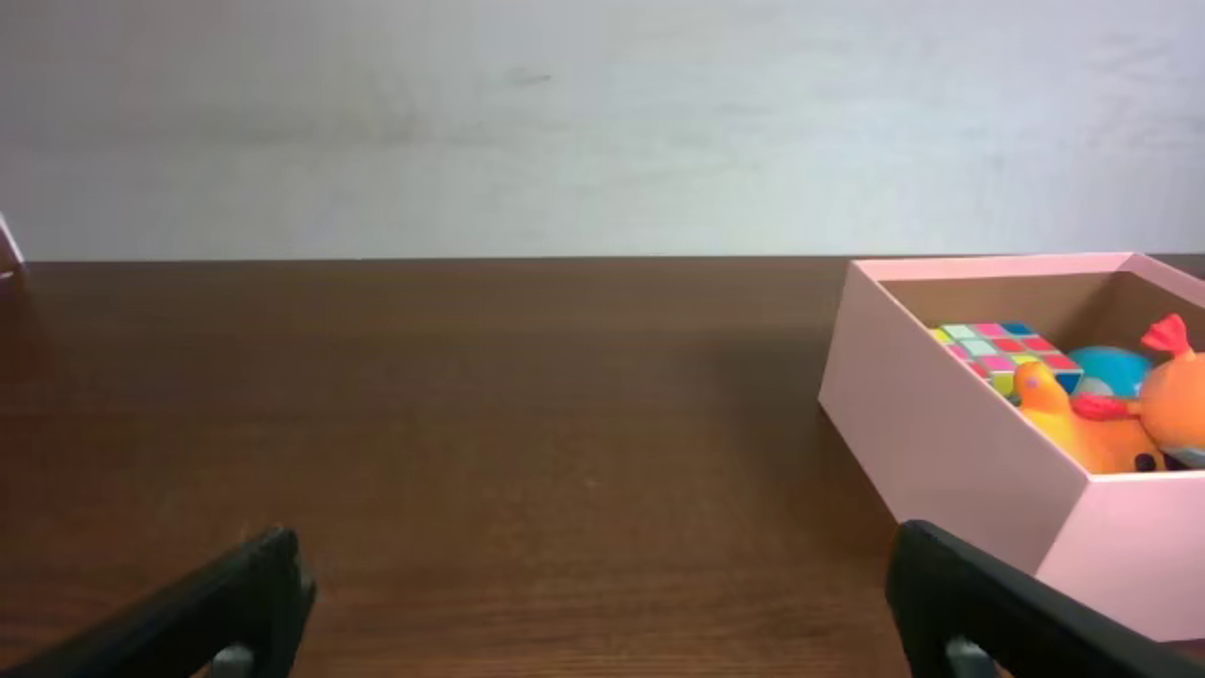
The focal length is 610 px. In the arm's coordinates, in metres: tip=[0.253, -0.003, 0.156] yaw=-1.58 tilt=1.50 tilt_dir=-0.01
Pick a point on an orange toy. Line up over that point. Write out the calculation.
Orange toy: pixel (1170, 405)
Going straight down, the gripper lands: below the image
Offset right in the image ≈ 0.255 m
Offset up in the image ≈ 0.153 m
Image right, in the arm's axes = (cos(yaw), sin(yaw)) = (cos(-1.58), sin(-1.58)) = (-0.009, -1.000)
Image up, in the arm's axes = (-sin(yaw), cos(yaw)) = (1.000, -0.009)
Move = offset right × image right + offset up × image up = 0.255 × (-0.009, -1.000) + 0.153 × (1.000, -0.009) = (0.151, -0.256) m
Target = tip + move = (0.253, -0.003) + (0.151, -0.256) = (0.404, -0.259) m
Length of the move = √(0.151² + (-0.256)²) = 0.297 m
Lined up to begin with (within 0.02 m)? 0.297 ≥ 0.02, so no
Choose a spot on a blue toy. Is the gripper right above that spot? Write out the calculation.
Blue toy: pixel (1115, 368)
Going straight down, the gripper lands: below the image
Offset right in the image ≈ 0.294 m
Offset up in the image ≈ 0.225 m
Image right, in the arm's axes = (cos(yaw), sin(yaw)) = (cos(-1.58), sin(-1.58)) = (-0.009, -1.000)
Image up, in the arm's axes = (-sin(yaw), cos(yaw)) = (1.000, -0.009)
Move = offset right × image right + offset up × image up = 0.294 × (-0.009, -1.000) + 0.225 × (1.000, -0.009) = (0.222, -0.296) m
Target = tip + move = (0.253, -0.003) + (0.222, -0.296) = (0.475, -0.299) m
Length of the move = √(0.222² + (-0.296)²) = 0.370 m
Lined up (within 0.02 m)? 0.370 ≥ 0.02, so no
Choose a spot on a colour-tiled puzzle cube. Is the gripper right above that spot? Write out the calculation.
Colour-tiled puzzle cube: pixel (993, 347)
Going straight down, the gripper lands: below the image
Offset right in the image ≈ 0.237 m
Offset up in the image ≈ 0.248 m
Image right, in the arm's axes = (cos(yaw), sin(yaw)) = (cos(-1.58), sin(-1.58)) = (-0.009, -1.000)
Image up, in the arm's axes = (-sin(yaw), cos(yaw)) = (1.000, -0.009)
Move = offset right × image right + offset up × image up = 0.237 × (-0.009, -1.000) + 0.248 × (1.000, -0.009) = (0.246, -0.239) m
Target = tip + move = (0.253, -0.003) + (0.246, -0.239) = (0.499, -0.242) m
Length of the move = √(0.246² + (-0.239)²) = 0.343 m
Lined up (within 0.02 m)? 0.343 ≥ 0.02, so no
